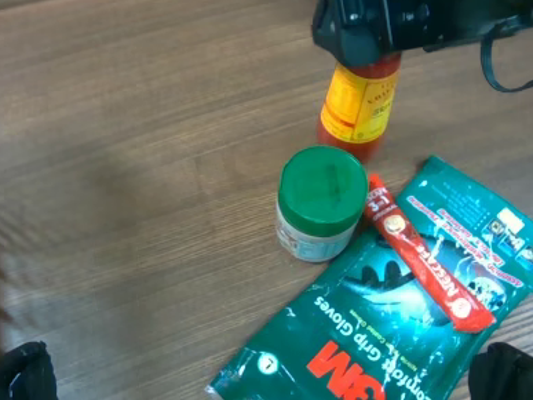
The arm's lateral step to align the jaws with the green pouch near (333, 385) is 4.7 cm right.
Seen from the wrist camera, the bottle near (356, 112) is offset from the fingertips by 6.9 cm right.
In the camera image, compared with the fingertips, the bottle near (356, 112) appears higher.
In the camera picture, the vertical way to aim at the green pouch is down.
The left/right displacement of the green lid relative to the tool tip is 3.8 cm right.
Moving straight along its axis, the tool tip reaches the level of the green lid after 22.5 cm.
